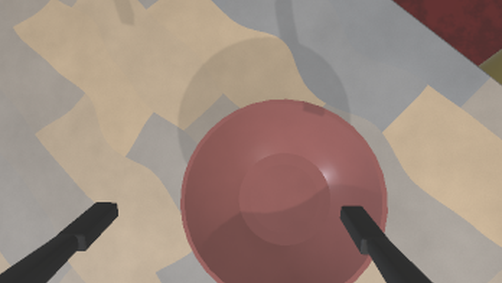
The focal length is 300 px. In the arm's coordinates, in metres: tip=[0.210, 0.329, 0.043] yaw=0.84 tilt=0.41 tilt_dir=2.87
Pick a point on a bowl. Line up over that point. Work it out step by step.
Bowl: at (280, 202)
Going straight down, the gripper lands at: (261, 201)
Offset right in the picture ~ 0.014 m
Offset up in the picture ~ -0.001 m
Picture right, in the arm's axes = (cos(yaw), sin(yaw)) = (cos(0.84), sin(0.84)) = (0.667, 0.745)
Picture up, in the arm's axes = (-sin(yaw), cos(yaw)) = (-0.745, 0.667)
Move = offset right * picture right + offset up * picture up = 0.014 * (0.667, 0.745) + (-0.001) * (-0.745, 0.667) = (0.010, 0.010) m
Goal = tip + move = (0.210, 0.329) + (0.010, 0.010) = (0.220, 0.339) m
Distance to move = sqrt(0.010**2 + 0.010**2) = 0.014 m
Lined up before moving (within 0.02 m)? 0.014 < 0.02, so yes
